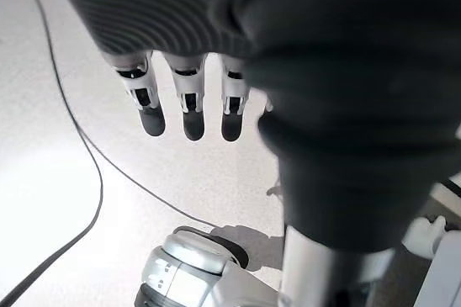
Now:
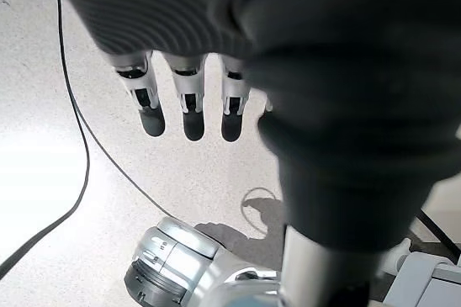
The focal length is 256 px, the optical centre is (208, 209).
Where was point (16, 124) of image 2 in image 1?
[27, 155]
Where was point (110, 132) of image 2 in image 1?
[115, 149]
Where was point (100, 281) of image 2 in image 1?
[124, 295]
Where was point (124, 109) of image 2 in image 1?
[126, 125]
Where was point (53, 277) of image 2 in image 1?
[79, 295]
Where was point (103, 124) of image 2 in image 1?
[107, 142]
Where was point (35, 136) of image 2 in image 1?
[46, 163]
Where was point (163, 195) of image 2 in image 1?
[175, 203]
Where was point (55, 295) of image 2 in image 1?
out of view
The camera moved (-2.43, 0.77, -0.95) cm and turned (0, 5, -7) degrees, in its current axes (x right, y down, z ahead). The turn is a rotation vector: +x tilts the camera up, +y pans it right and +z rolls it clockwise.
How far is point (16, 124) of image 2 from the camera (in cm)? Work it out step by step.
Same point in image 1: (27, 155)
Lens distortion: small
Without the rotation = (27, 155) rotated by (0, -5, 7) degrees = (0, 127)
Shift in x = 0 − 16 = -16 px
Pixels from centre = 0 − 208 = -208 px
Depth = (focal length × move right − pixels from centre × move ahead) / shift = (256 × (-2.43) − (-208) × (-0.95)) / (-16) = (-622.08 − 197.6) / (-16) = -819.68 / (-16) = 51.2 cm
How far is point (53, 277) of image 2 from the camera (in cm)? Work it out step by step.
Same point in image 1: (79, 295)
Lens distortion: small
Without the rotation = (79, 295) rotated by (0, -5, 7) degrees = (39, 281)
Shift in x = 39 − 53 = -14 px
Pixels from centre = 39 − 208 = -169 px
Depth = (focal length × move right − pixels from centre × move ahead) / shift = (256 × (-2.43) − (-169) × (-0.95)) / (-14) = (-622.08 − 160.55) / (-14) = -782.63 / (-14) = 55.9 cm
